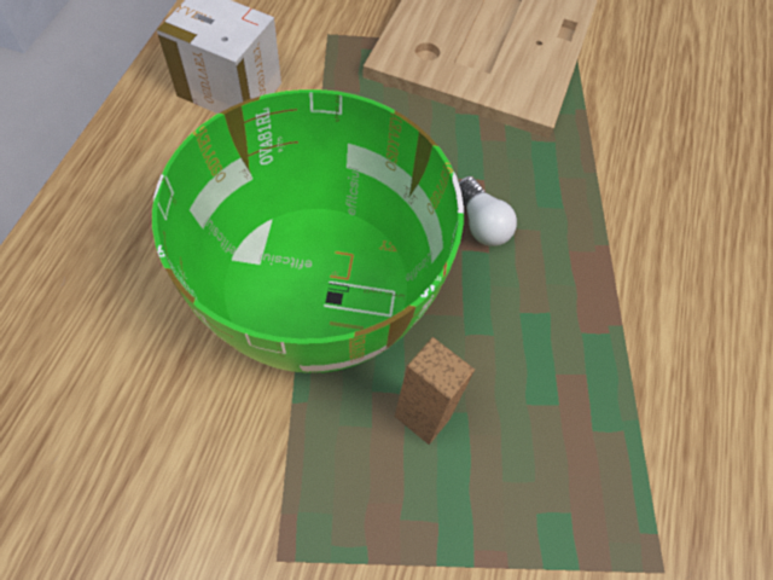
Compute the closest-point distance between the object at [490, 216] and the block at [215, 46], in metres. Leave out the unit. 0.165
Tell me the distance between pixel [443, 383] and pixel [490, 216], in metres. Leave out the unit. 0.153
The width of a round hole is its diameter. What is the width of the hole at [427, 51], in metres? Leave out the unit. 0.021
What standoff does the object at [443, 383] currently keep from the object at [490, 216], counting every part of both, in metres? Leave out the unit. 0.113
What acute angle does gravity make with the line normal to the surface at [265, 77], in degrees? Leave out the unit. 90
